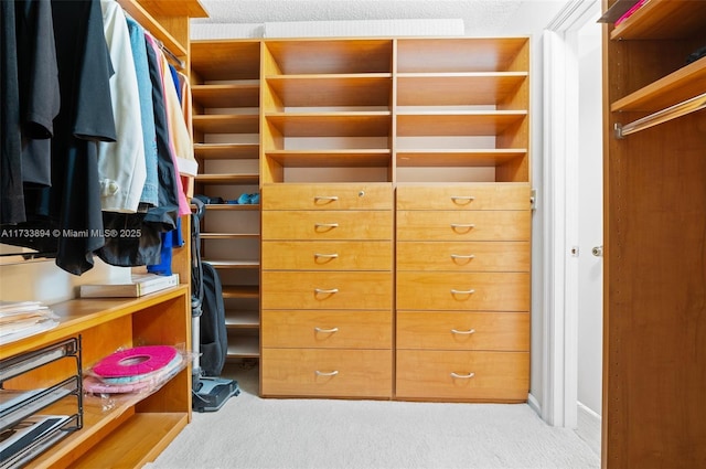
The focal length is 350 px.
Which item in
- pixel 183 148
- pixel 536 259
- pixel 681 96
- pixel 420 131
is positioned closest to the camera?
pixel 681 96

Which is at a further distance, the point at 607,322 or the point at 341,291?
the point at 341,291

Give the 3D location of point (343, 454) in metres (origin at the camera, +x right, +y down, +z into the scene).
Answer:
(-0.04, 0.95, 1.51)

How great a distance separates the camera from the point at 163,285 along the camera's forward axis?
5.10 feet

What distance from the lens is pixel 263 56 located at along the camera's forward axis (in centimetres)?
197

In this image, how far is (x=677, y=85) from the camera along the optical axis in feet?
2.79

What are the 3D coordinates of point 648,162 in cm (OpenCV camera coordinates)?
(88, -21, 104)

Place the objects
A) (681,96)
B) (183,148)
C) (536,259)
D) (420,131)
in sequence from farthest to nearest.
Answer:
(420,131)
(536,259)
(183,148)
(681,96)

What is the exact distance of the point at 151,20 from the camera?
141cm

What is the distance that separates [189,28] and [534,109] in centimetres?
182

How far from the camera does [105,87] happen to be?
971mm

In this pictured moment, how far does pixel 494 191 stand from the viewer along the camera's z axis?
191 cm

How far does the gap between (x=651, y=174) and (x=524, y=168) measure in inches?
36.5

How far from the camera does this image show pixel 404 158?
2148 mm

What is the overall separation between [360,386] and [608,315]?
1.31m

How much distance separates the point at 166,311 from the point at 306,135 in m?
1.39

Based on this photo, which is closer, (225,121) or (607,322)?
(607,322)

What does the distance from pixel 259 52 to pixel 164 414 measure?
2.01 meters

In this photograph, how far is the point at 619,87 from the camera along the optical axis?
1055 millimetres

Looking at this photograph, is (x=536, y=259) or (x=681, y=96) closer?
(x=681, y=96)

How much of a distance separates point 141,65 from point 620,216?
1624mm

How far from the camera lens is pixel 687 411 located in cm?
102

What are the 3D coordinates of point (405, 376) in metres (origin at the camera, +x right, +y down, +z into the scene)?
(0.29, 0.79, 1.94)
